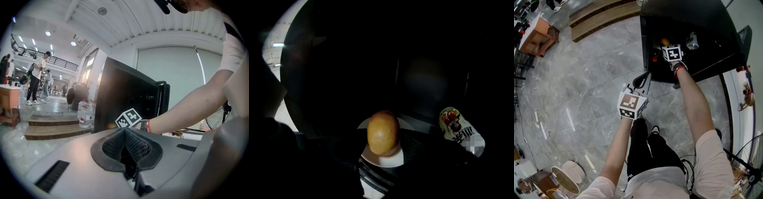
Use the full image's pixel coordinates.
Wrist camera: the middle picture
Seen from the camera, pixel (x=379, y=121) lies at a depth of 0.093m.
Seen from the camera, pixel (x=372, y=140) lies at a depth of 0.082m.
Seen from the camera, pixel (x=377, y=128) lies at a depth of 0.087m.
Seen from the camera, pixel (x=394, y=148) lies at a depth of 0.084m.
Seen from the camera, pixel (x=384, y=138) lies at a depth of 0.079m.
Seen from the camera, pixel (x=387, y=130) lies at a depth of 0.085m.
